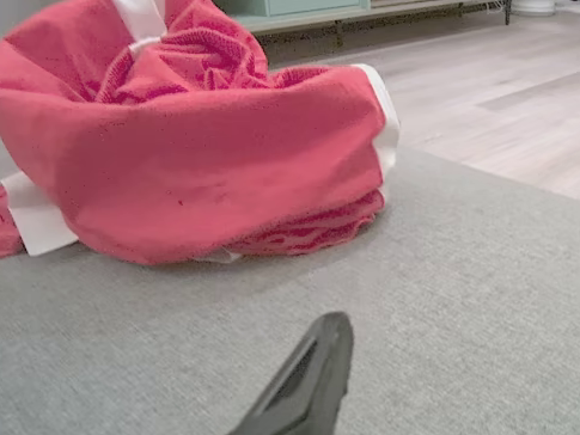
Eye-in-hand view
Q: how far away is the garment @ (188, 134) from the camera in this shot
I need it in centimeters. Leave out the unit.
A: 30.5
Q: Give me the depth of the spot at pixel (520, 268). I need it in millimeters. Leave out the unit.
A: 289
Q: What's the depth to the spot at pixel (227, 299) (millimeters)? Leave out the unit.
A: 301
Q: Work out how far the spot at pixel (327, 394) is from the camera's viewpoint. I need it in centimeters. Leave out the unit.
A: 9.1
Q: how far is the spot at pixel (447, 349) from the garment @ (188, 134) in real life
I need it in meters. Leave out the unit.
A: 0.158
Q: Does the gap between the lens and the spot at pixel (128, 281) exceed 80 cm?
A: No.
